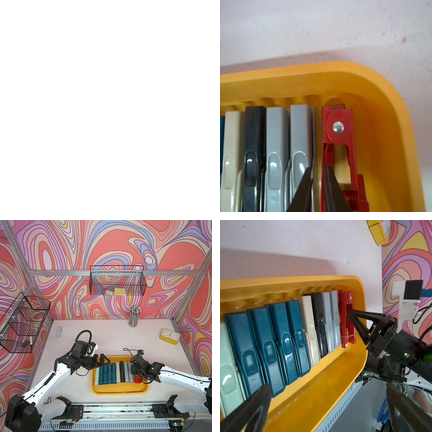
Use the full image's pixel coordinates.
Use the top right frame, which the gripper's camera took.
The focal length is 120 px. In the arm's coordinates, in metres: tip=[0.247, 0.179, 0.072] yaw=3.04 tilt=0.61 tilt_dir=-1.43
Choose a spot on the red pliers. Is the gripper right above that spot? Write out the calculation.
Red pliers: at (339, 128)
Spot straight below the gripper: (332, 153)
Error right in the image ≈ 0.010 m
Error up in the image ≈ 0.033 m
Image right, in the arm's axes = (cos(yaw), sin(yaw)) = (cos(3.04), sin(3.04)) = (-0.995, 0.101)
Image up, in the arm's axes = (-sin(yaw), cos(yaw)) = (-0.101, -0.995)
Move = error right × image right + error up × image up = 0.010 × (-0.995, 0.101) + 0.033 × (-0.101, -0.995) = (-0.013, -0.032) m
Target = tip + move = (0.247, 0.179) + (-0.013, -0.032) = (0.234, 0.147) m
Length of the move = √((-0.013)² + (-0.032)²) = 0.035 m
Lined up (within 0.02 m)? 0.035 ≥ 0.02, so no
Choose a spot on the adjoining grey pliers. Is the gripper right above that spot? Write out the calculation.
Adjoining grey pliers: at (300, 131)
Spot straight below the gripper: (332, 153)
Error right in the image ≈ -0.035 m
Error up in the image ≈ 0.028 m
Image right, in the arm's axes = (cos(yaw), sin(yaw)) = (cos(3.04), sin(3.04)) = (-0.995, 0.101)
Image up, in the arm's axes = (-sin(yaw), cos(yaw)) = (-0.101, -0.995)
Move = error right × image right + error up × image up = -0.035 × (-0.995, 0.101) + 0.028 × (-0.101, -0.995) = (0.032, -0.031) m
Target = tip + move = (0.247, 0.179) + (0.032, -0.031) = (0.279, 0.148) m
Length of the move = √(0.032² + (-0.031)²) = 0.045 m
Lined up (within 0.02 m)? 0.045 ≥ 0.02, so no
